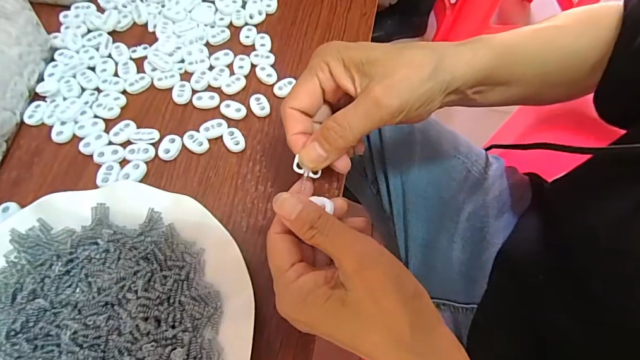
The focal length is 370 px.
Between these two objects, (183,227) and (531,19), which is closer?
(183,227)

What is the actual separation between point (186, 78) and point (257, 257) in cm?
18.2

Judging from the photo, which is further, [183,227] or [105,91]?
[105,91]

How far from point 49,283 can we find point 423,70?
26.6 cm

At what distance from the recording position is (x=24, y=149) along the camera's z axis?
0.29 metres

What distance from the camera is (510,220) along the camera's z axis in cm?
39.0

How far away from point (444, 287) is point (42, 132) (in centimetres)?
39.5

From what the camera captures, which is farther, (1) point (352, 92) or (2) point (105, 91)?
(2) point (105, 91)

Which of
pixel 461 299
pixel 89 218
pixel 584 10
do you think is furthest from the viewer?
pixel 461 299

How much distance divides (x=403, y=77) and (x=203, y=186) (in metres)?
0.17

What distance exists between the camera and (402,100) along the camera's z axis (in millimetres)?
214

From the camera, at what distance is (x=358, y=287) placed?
185 millimetres

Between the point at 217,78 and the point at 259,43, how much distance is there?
55 millimetres

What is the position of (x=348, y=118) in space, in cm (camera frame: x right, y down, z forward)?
(1.6, -3.6, 21.5)

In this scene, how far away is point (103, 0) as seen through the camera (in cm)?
36.4

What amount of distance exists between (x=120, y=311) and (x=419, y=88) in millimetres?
226

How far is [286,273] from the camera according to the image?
0.20m

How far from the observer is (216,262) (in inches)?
9.49

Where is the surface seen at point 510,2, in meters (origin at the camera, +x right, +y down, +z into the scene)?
(0.639, -0.592, 1.227)

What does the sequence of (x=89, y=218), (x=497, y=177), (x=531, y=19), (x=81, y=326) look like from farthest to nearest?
(x=531, y=19)
(x=497, y=177)
(x=89, y=218)
(x=81, y=326)

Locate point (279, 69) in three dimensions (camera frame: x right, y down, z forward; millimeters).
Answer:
(-37, -102, 339)

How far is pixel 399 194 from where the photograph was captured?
0.43 metres

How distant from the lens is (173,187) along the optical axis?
28.6cm
